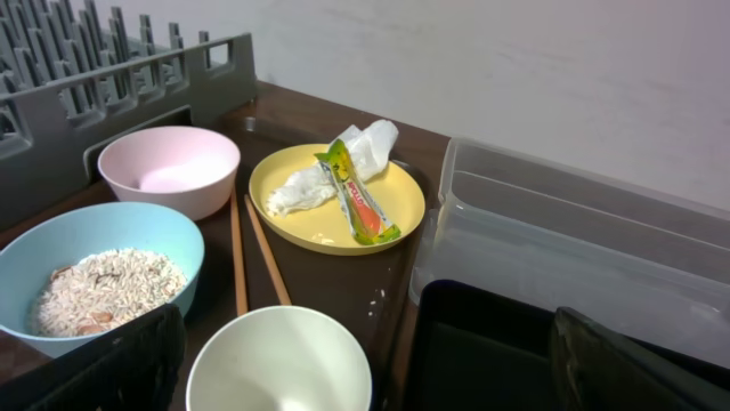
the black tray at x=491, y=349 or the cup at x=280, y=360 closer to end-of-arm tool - the cup
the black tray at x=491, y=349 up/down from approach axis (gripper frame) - down: 15.2 cm
